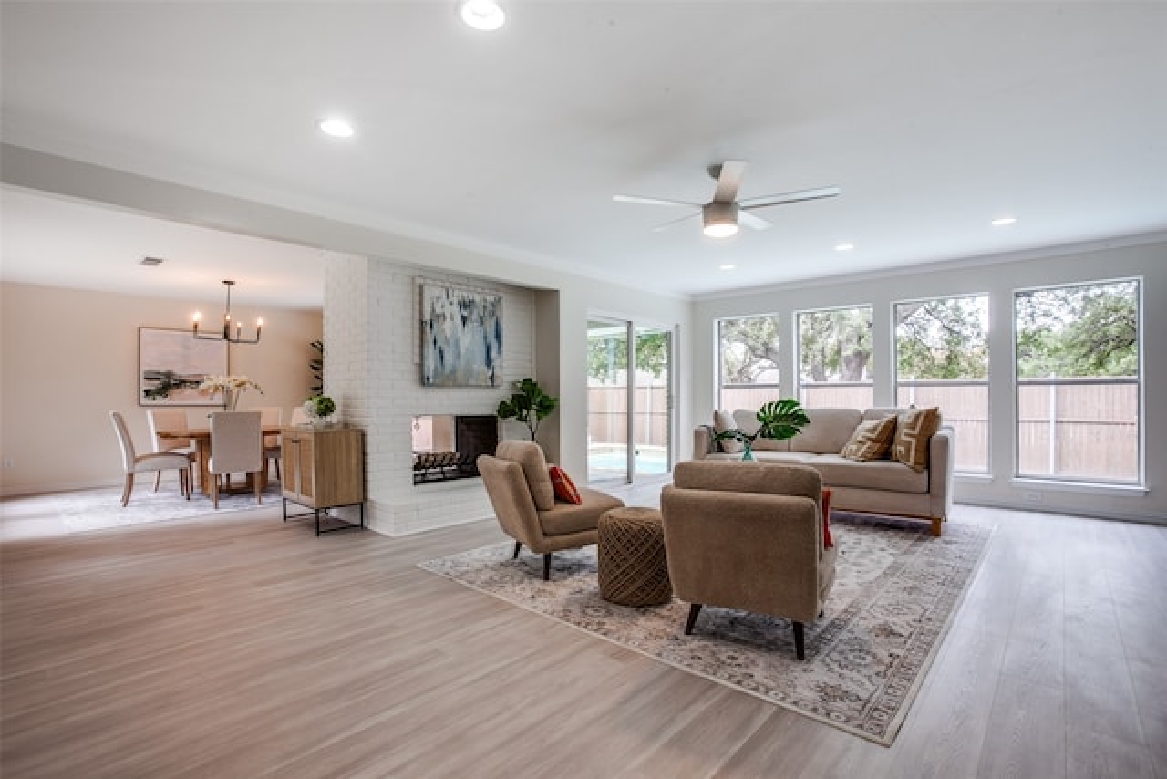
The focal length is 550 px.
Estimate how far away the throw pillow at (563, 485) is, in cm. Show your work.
Edge pixels: (549, 465), (581, 504)
Real size ≈ 33.2 cm
Size in the image = √((581 - 549)² + (504 - 465)²) = 50 px
Depth = focal length × real size / size in the image = 550 × 33.2 / 50 = 365.2 cm
